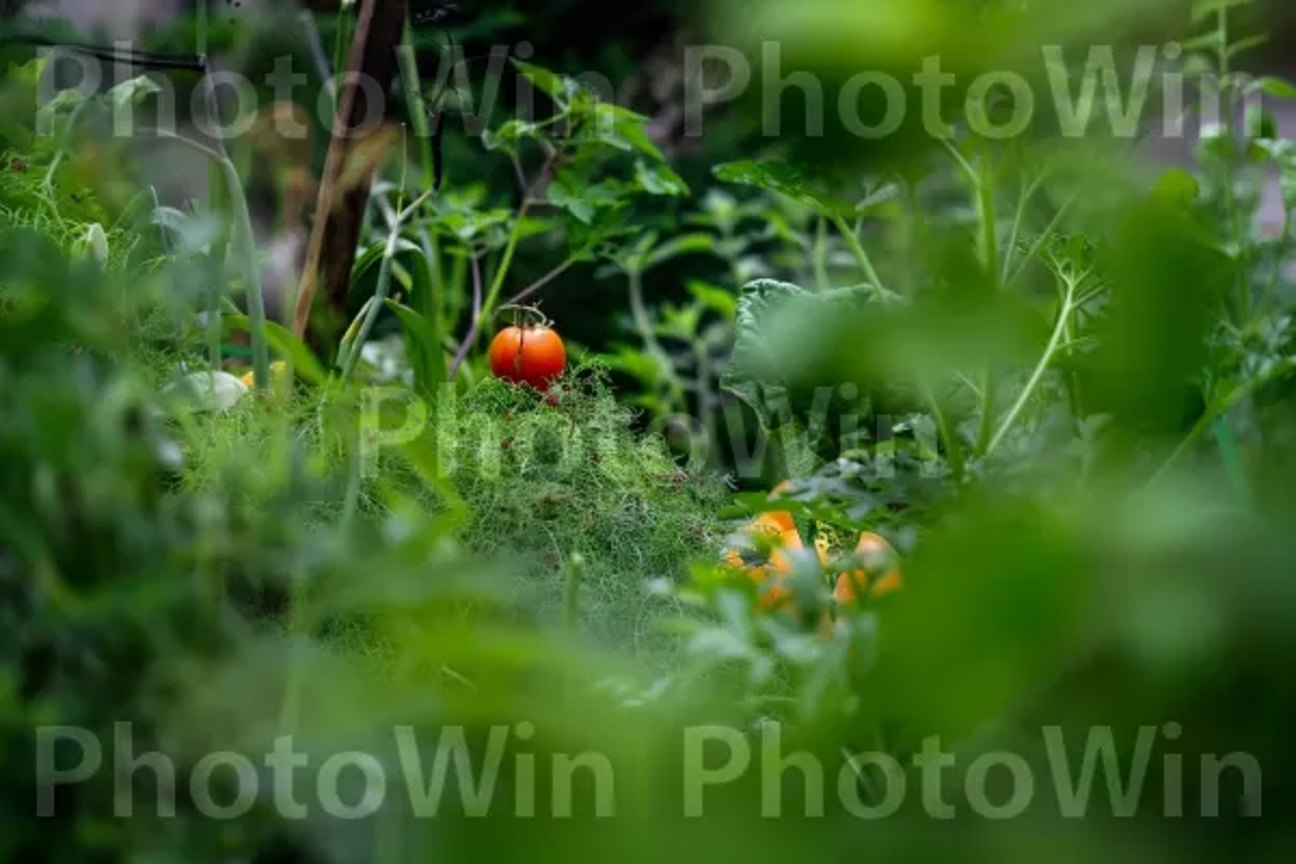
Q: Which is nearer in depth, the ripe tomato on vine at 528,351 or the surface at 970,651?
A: The surface at 970,651
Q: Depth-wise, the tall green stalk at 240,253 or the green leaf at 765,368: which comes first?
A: The green leaf
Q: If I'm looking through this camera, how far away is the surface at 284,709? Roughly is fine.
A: 82 cm
